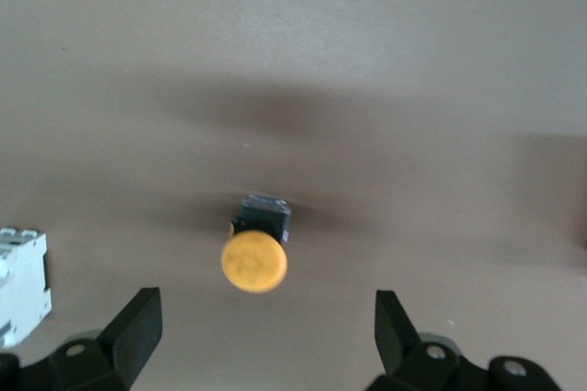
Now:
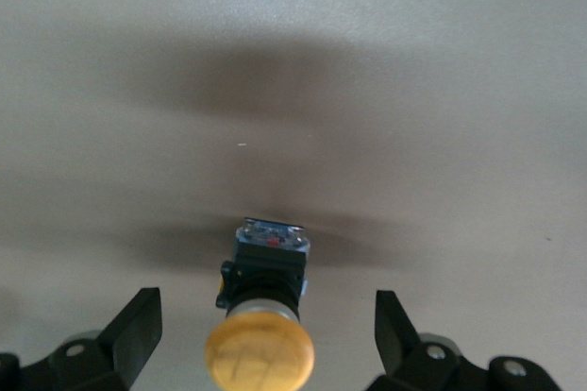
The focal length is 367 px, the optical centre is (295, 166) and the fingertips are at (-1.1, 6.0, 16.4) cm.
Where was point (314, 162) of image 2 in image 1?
[295, 158]
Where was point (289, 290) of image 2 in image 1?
[274, 232]
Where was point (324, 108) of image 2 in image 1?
[303, 123]
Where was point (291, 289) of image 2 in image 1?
[276, 232]
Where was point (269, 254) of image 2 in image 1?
[263, 213]
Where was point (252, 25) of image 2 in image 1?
[252, 70]
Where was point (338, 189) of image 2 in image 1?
[311, 175]
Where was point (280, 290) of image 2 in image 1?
[268, 230]
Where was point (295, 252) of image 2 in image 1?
[281, 213]
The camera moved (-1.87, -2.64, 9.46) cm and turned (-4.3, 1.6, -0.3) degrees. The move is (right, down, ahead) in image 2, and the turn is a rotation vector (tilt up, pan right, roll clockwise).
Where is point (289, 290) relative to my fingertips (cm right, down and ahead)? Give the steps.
In image 1: (274, 232)
Lens distortion: small
Corrected for the turn = (274, 232) rotated by (4.3, -1.6, 0.3) degrees = (264, 204)
Parallax in y = 204 - 290 = -86 px
Pixels from centre = 204 - 166 = 38 px
Depth = (focal length × move down - pixels from centre × move ahead) / parallax = (367 × (-2.64) - 38 × 9.46) / (-86) = (-968.88 - 359.48) / (-86) = -1328.36 / (-86) = 15.4 cm
Right of the camera = (x - centre x) × depth / focal length = (289 - 295) × 15.4 / 367 = -0.3 cm
Down from the camera = (y - centre y) × depth / focal length = (290 - 166) × 15.4 / 367 = 5.2 cm
From the fingertips = (right, down, depth) - fingertips = (-0.3, 5.2, 15.4) - (-1.1, 6.0, 16.4) = (0.8, -0.8, -1.0) cm
Would the fingertips close on that exact spot? yes
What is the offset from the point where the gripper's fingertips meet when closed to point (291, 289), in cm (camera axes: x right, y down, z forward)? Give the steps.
In image 1: (276, 232)
Lens distortion: small
Corrected for the turn = (276, 232) rotated by (4.3, -1.6, 0.3) degrees = (266, 204)
Parallax in y = 204 - 289 = -85 px
Pixels from centre = 204 - 166 = 38 px
Depth = (focal length × move down - pixels from centre × move ahead) / parallax = (367 × (-2.64) - 38 × 9.46) / (-85) = (-968.88 - 359.48) / (-85) = -1328.36 / (-85) = 15.6 cm
Right of the camera = (x - centre x) × depth / focal length = (291 - 295) × 15.6 / 367 = -0.2 cm
Down from the camera = (y - centre y) × depth / focal length = (289 - 166) × 15.6 / 367 = 5.2 cm
From the fingertips = (right, down, depth) - fingertips = (-0.2, 5.2, 15.6) - (-1.1, 6.0, 16.4) = (0.9, -0.8, -0.8) cm
Would the fingertips close on that exact spot? yes
